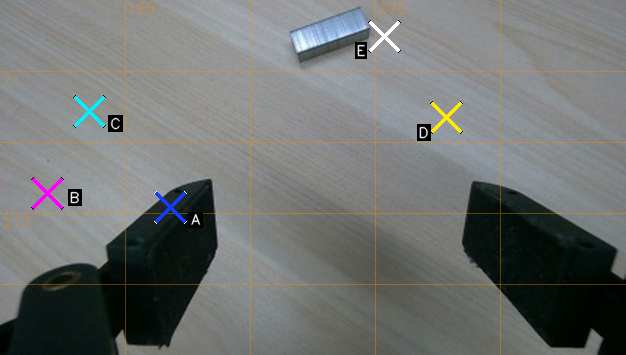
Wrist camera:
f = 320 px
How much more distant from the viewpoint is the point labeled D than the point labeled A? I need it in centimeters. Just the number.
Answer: 6.7
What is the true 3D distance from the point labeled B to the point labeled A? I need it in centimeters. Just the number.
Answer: 12.5
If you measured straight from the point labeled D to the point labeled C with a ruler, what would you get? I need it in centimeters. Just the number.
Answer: 17.6
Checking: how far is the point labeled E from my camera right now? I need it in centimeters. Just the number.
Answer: 15.4
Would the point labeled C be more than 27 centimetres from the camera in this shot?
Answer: no
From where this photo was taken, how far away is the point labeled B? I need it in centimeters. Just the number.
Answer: 15.8
